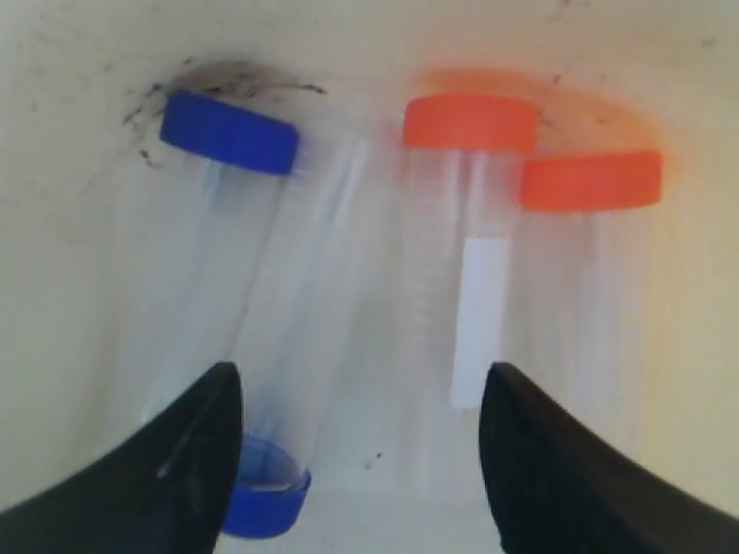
- How far to the side of the end effector does the white label lie in cm? Leave out the unit. Use signs: + is right.
= +3.5
- How far away is the blue cap seen at 219,132 from the hand's fingertips in cm? Leave out the unit.
= 7.5
- Project the fingertip-to-white label vector onto the approach axis: how long is it in cm? Leave out the unit.
= 5.3
